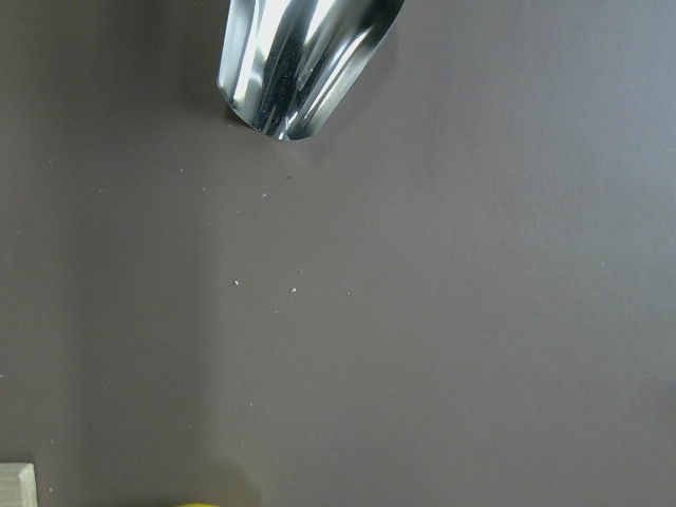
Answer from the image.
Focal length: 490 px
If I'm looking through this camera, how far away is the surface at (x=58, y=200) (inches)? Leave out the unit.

12.6

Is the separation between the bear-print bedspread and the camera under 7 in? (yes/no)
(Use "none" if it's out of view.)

none

